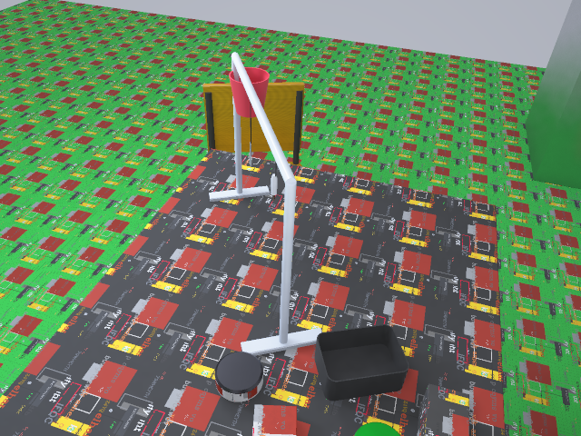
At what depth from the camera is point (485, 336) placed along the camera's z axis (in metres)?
0.974

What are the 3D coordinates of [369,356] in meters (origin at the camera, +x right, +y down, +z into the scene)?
(0.149, 0.263, 0.922)

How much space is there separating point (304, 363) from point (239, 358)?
0.413 ft

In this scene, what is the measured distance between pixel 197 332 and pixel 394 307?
0.409 metres

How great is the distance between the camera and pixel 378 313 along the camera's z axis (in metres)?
1.008

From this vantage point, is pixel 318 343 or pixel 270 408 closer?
pixel 270 408

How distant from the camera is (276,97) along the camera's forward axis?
2046mm

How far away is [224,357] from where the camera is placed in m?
0.870

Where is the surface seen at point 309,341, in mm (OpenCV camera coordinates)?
(36, 236, 933)

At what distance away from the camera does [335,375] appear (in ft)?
2.911

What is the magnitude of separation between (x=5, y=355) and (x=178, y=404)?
146.8cm

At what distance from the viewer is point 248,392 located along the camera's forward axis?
0.826 m

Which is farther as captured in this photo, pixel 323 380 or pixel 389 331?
pixel 389 331

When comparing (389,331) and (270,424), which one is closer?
(270,424)

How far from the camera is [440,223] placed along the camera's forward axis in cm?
124.6

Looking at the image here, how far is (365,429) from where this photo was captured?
27.29 inches

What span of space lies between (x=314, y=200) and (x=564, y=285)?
5.536 feet
